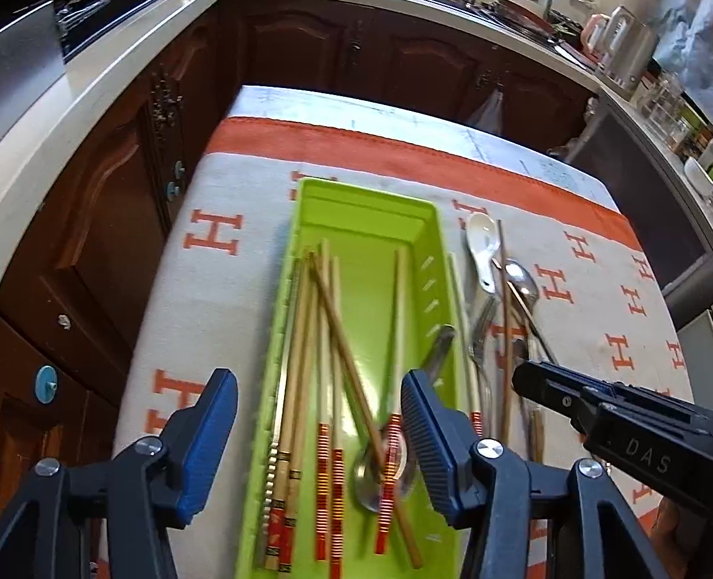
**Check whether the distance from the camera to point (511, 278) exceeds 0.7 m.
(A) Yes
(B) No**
B

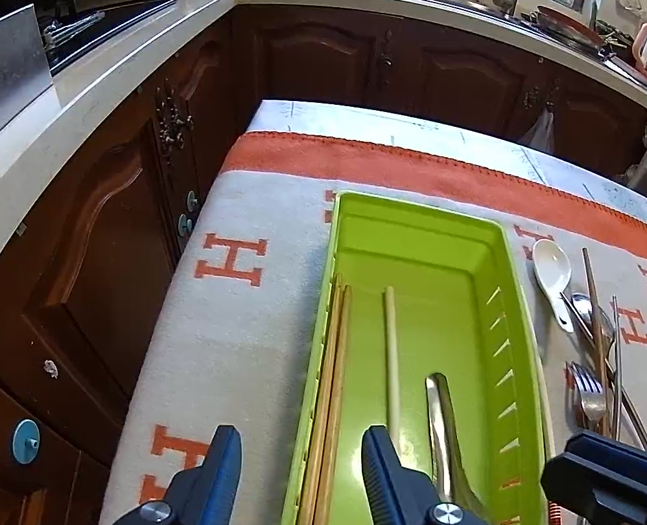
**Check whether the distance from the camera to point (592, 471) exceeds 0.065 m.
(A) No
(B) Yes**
B

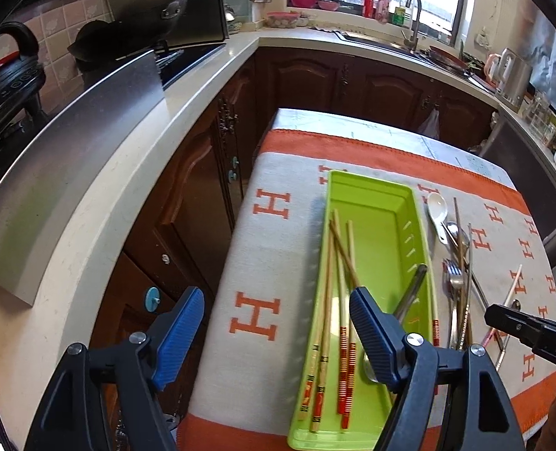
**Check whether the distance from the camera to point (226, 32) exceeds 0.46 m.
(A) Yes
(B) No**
A

